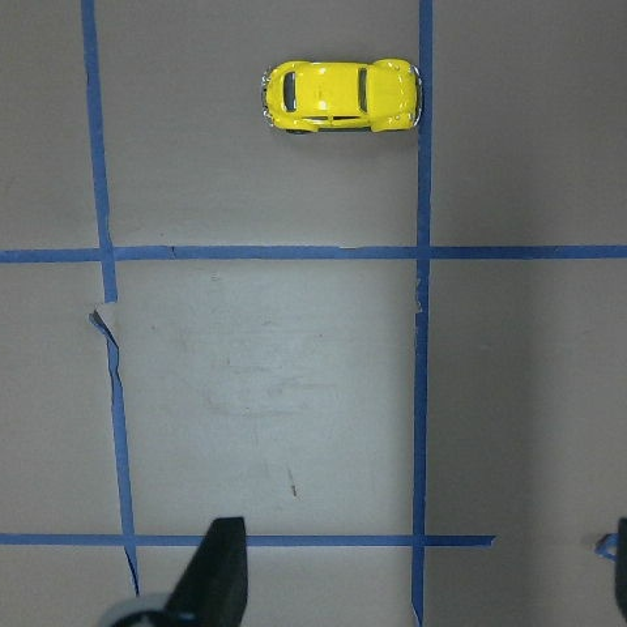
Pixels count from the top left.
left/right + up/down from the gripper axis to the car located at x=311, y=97 Left by 60 millimeters and up by 180 millimeters.
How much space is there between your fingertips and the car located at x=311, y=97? 336 millimeters.
